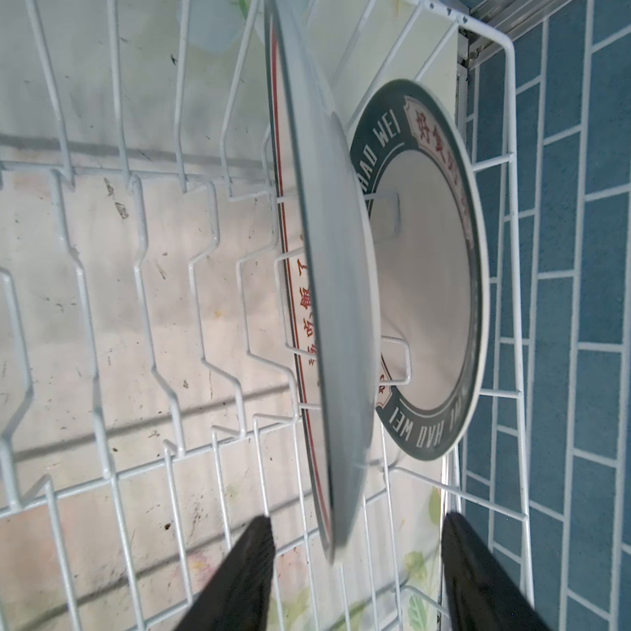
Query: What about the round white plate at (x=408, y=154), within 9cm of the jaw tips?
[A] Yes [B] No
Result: B
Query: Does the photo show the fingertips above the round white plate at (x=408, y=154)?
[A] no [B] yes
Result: A
